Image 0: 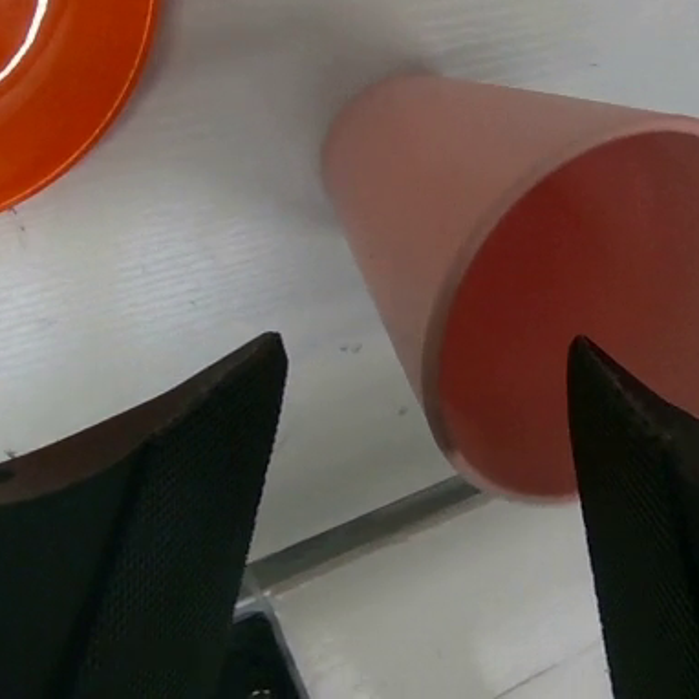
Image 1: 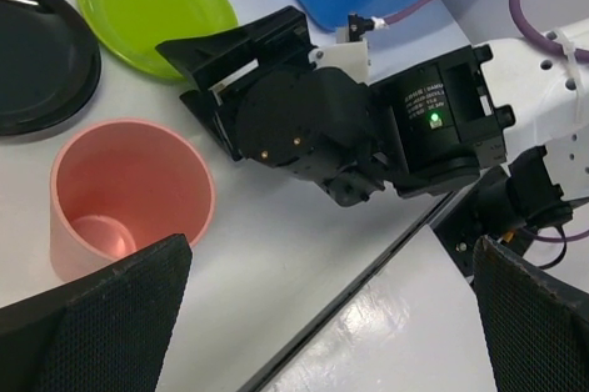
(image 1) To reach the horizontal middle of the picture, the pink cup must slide right.
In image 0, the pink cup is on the right.
